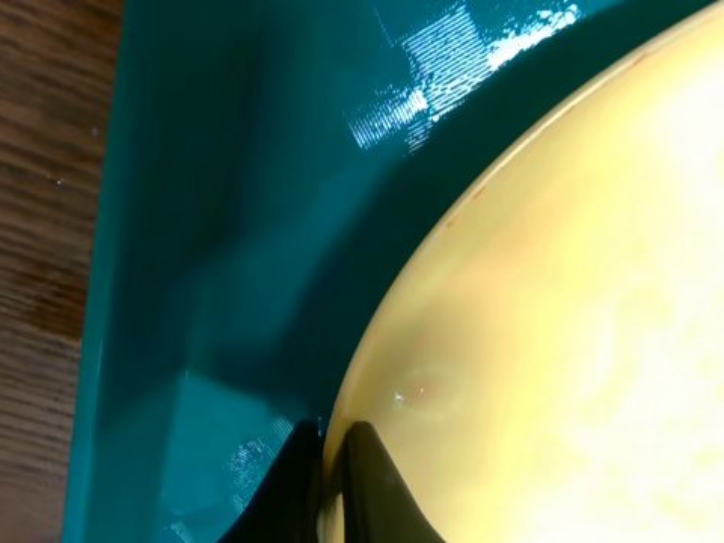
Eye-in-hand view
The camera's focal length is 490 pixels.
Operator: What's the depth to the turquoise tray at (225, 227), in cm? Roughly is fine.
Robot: 9cm
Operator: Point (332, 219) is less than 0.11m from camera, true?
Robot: yes
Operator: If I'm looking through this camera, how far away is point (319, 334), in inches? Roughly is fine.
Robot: 4in
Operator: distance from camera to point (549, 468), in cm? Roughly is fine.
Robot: 11cm
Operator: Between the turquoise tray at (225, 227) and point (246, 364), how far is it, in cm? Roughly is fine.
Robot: 3cm
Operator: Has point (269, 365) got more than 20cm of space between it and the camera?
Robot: no
